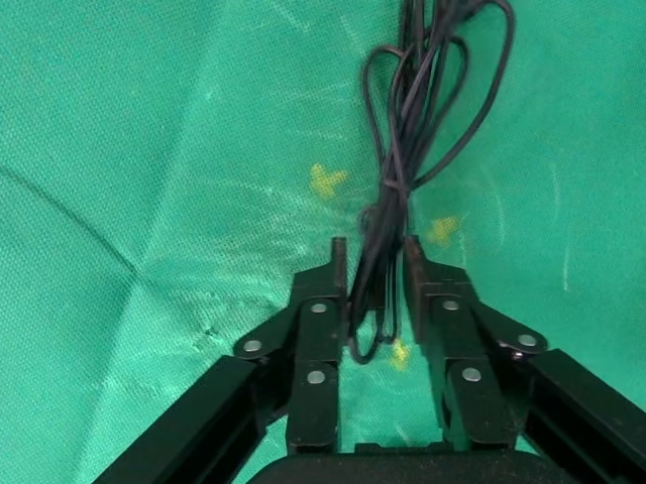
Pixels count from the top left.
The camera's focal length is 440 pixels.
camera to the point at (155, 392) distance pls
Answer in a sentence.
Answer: The estimated depth of the point at (155, 392) from the camera is 166mm.
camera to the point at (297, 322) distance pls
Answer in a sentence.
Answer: The estimated depth of the point at (297, 322) from the camera is 109mm.
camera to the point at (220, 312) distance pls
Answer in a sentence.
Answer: The estimated depth of the point at (220, 312) from the camera is 166mm.
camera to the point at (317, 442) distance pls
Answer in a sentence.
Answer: The estimated depth of the point at (317, 442) from the camera is 72mm.
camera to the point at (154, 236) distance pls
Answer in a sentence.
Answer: The estimated depth of the point at (154, 236) from the camera is 156mm.
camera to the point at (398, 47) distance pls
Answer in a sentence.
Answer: The estimated depth of the point at (398, 47) from the camera is 159mm.
